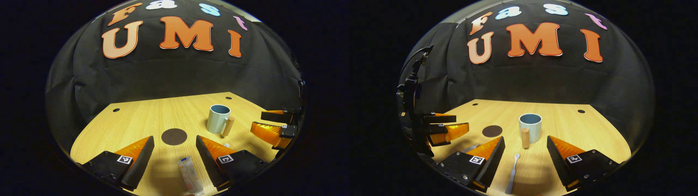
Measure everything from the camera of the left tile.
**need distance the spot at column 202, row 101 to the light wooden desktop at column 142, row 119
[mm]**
Approx. 375 millimetres.

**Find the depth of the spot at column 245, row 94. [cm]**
Approx. 72.4 centimetres.

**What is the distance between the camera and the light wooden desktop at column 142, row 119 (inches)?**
Approx. 14.2 inches.

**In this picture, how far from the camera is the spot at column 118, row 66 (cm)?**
Approx. 44.0 centimetres.

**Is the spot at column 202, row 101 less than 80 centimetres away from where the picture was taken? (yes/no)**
Yes.

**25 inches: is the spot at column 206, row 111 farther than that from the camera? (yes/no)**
No.

